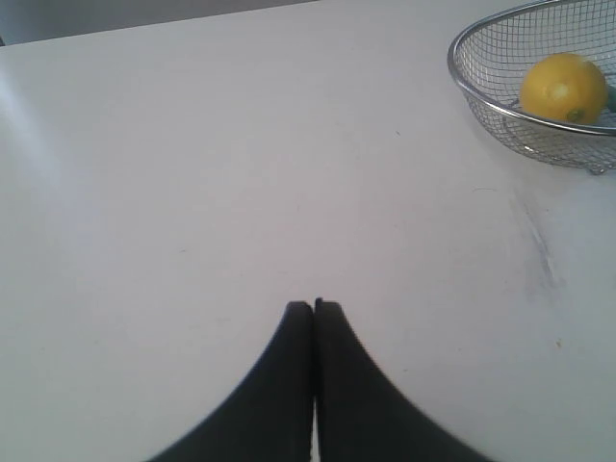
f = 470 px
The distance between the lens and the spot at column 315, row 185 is 36 cm.
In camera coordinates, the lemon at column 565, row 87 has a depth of 33 cm.
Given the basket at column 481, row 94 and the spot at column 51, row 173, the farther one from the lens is the spot at column 51, row 173.
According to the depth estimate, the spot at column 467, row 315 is 26 cm from the camera.
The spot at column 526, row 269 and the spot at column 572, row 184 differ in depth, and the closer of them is the spot at column 526, row 269.
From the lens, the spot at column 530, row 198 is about 33 cm away.
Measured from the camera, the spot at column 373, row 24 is 59 cm away.
